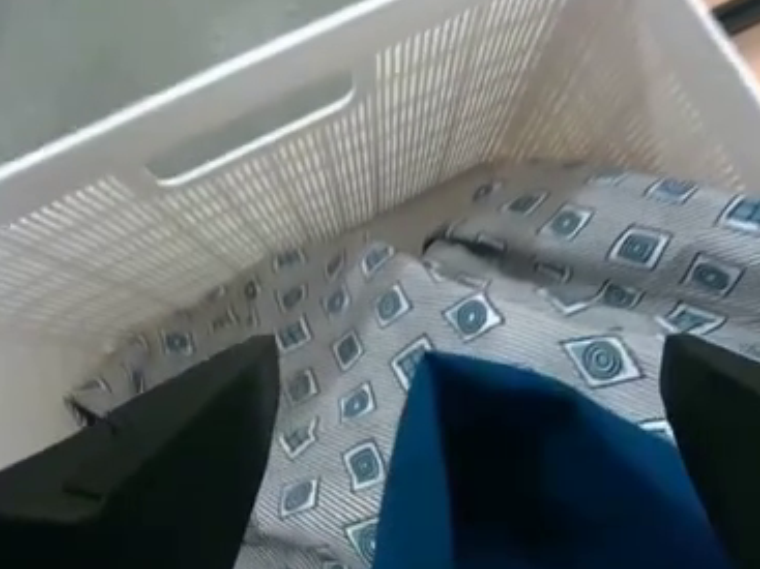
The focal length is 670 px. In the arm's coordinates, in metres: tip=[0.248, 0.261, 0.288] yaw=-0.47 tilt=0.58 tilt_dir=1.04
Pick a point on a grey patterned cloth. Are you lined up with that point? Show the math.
Grey patterned cloth: pixel (616, 278)
Going straight down, the gripper lands at: (416, 386)
Offset right in the picture ≈ 0.074 m
Offset up in the picture ≈ 0.038 m
Picture right, in the arm's axes = (cos(yaw), sin(yaw)) = (cos(-0.47), sin(-0.47)) = (0.892, -0.453)
Picture up, in the arm's axes = (-sin(yaw), cos(yaw)) = (0.453, 0.892)
Move = offset right × picture right + offset up × picture up = 0.074 × (0.892, -0.453) + 0.038 × (0.453, 0.892) = (0.083, 0.000) m
Goal = tip + move = (0.248, 0.261) + (0.083, 0.000) = (0.331, 0.261) m
Distance to move = √(0.083² + 0.000²) = 0.083 m
Lined up (within 0.02 m)? 0.083 ≥ 0.02, so no
